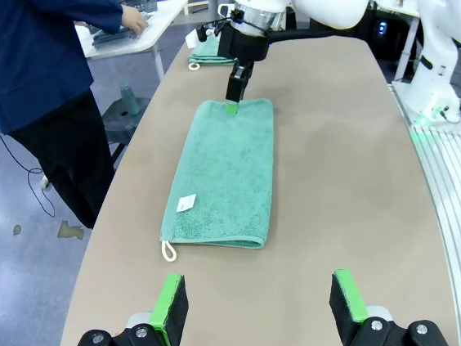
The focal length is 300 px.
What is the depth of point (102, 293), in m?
0.40
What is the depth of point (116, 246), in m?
0.44
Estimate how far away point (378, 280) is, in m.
0.40
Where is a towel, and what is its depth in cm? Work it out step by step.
Position in the image: (223, 176)
Edge pixels: (175, 170), (272, 174)
Size in the image = sqrt((272 - 175)**2 + (174 - 170)**2) = 97 px
True size ~ 17.5 cm
Distance from the camera = focal length * true size / size in the image = 300 * 17.5 / 97 = 54.1 cm
